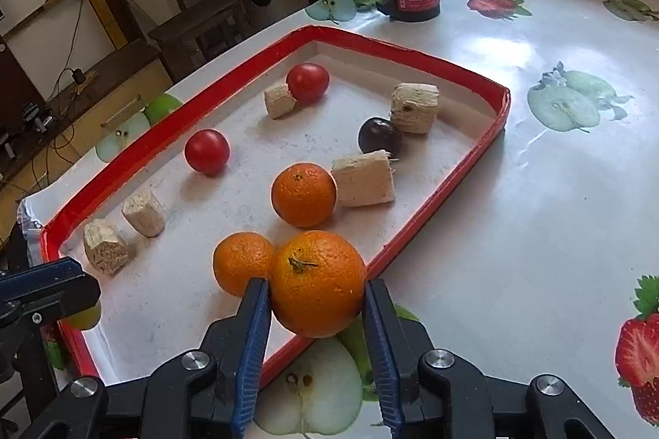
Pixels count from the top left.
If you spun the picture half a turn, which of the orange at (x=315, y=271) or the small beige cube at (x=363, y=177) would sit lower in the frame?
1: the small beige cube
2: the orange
1
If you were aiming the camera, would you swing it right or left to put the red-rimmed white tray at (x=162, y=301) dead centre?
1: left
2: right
1
